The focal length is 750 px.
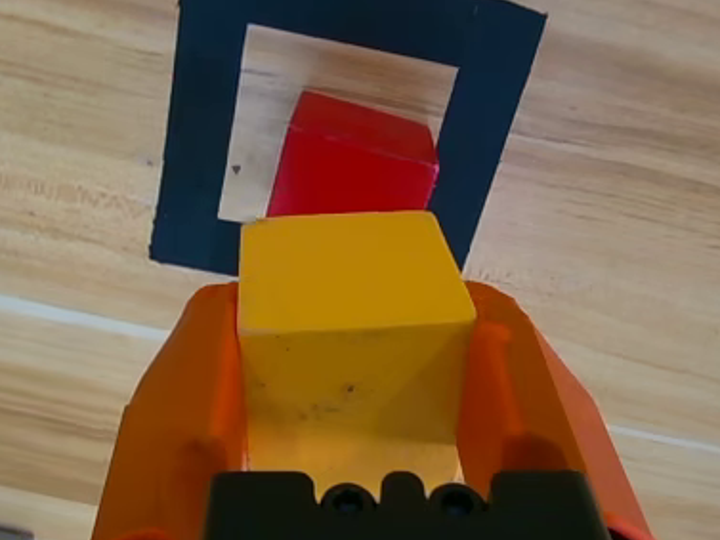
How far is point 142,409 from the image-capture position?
0.108 m

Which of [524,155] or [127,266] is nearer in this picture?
[524,155]

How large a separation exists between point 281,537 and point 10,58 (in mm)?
195

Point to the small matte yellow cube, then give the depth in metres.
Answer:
(348,317), 0.128 metres

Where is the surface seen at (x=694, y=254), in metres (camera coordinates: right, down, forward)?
(0.106, -0.005, 0.242)

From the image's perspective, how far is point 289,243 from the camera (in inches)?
5.65

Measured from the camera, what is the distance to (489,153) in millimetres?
229

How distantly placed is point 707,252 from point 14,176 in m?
0.223

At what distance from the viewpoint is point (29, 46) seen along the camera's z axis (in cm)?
21.7

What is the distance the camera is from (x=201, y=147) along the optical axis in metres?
0.230

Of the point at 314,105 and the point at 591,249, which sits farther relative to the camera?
the point at 591,249

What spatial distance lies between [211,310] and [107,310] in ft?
0.458

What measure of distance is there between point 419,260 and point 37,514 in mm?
240

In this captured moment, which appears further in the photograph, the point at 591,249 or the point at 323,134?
the point at 591,249

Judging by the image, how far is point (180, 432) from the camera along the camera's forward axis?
0.334 feet

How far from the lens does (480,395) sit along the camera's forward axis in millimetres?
123

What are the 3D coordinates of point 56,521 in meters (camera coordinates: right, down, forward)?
(-0.126, 0.105, 0.303)

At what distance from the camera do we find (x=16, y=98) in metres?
0.224
